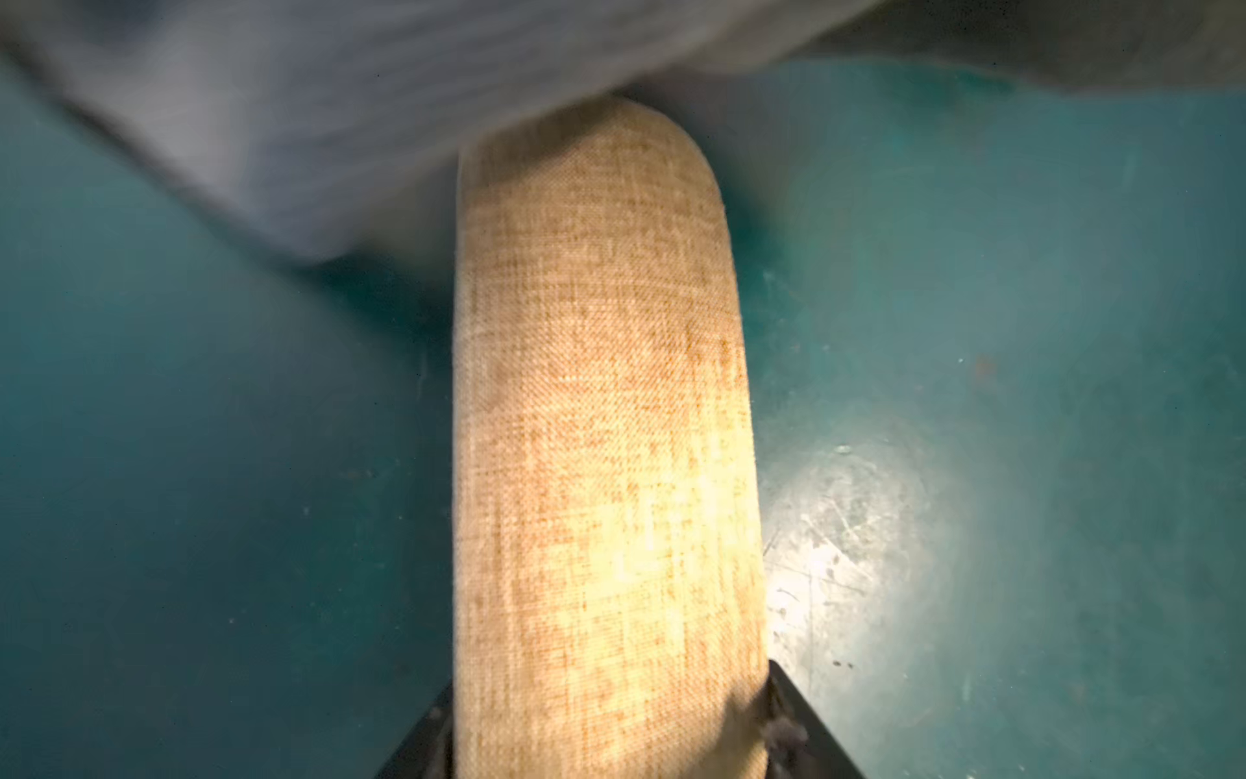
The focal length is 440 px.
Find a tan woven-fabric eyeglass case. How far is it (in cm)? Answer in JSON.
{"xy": [612, 588], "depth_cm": 7.0}
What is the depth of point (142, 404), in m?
0.110
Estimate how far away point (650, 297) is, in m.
0.081
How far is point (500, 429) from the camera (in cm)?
7.3
